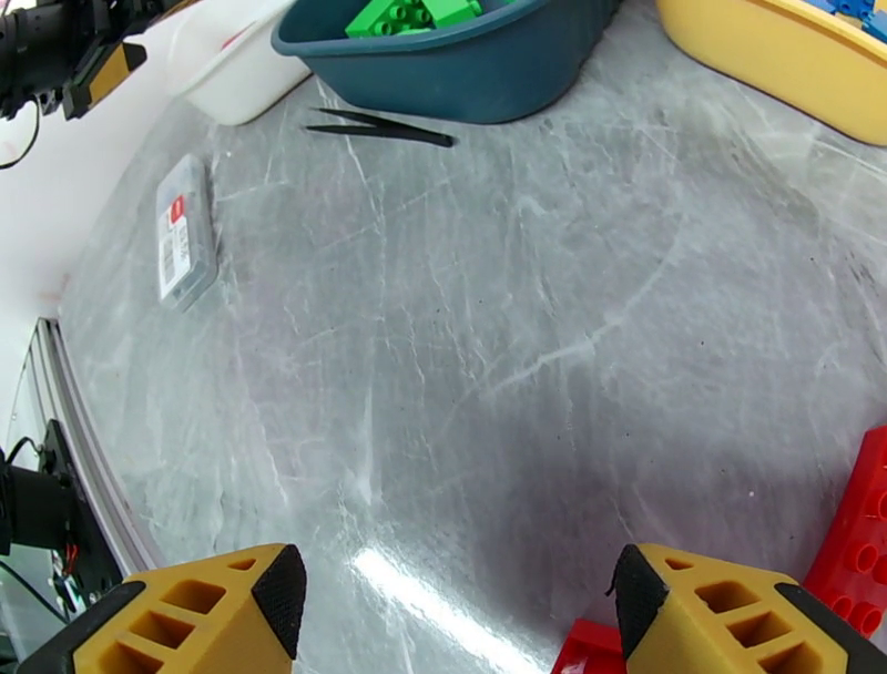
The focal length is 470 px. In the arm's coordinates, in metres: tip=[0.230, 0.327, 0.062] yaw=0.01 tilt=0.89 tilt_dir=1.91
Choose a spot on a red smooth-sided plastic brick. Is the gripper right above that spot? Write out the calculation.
Red smooth-sided plastic brick: pixel (592, 646)
Going straight down, the gripper lands at: (525, 547)
Error right in the image ≈ 0.025 m
Error up in the image ≈ -0.028 m
Image right, in the arm's axes = (cos(yaw), sin(yaw)) = (cos(0.01), sin(0.01)) = (1.000, 0.010)
Image up, in the arm's axes = (-sin(yaw), cos(yaw)) = (-0.010, 1.000)
Move = error right · image right + error up · image up = 0.025 · (1.000, 0.010) + (-0.028) · (-0.010, 1.000) = (0.025, -0.028) m
New position = tip + move = (0.230, 0.327) + (0.025, -0.028) = (0.255, 0.299) m
Length of the move = √(0.025² + (-0.028)²) = 0.038 m
Lined up (within 0.02 m)? 0.038 ≥ 0.02, so no
